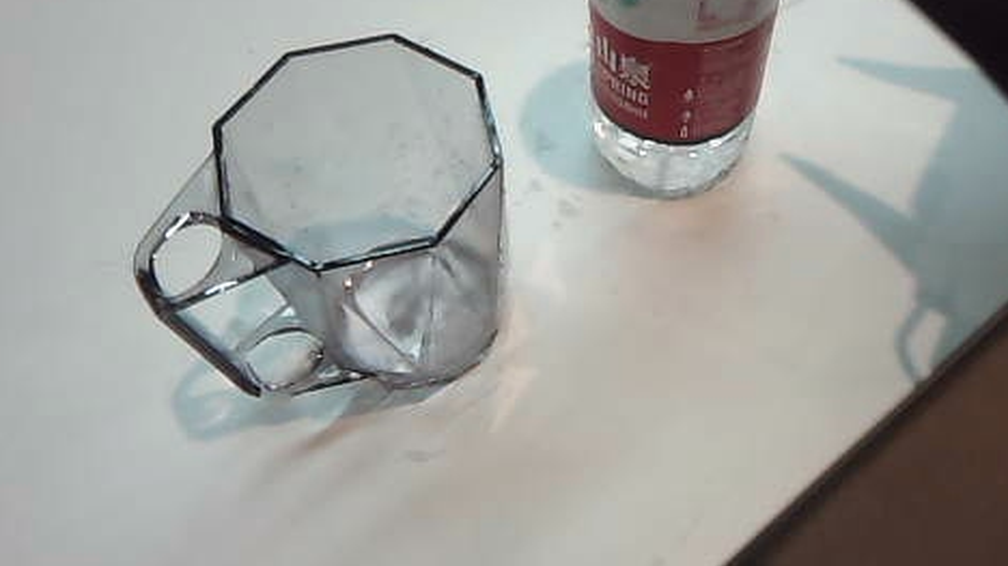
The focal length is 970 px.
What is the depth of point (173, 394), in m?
0.34
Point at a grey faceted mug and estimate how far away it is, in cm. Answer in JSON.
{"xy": [380, 128], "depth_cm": 32.5}
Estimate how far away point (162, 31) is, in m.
0.43
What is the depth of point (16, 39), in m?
0.43
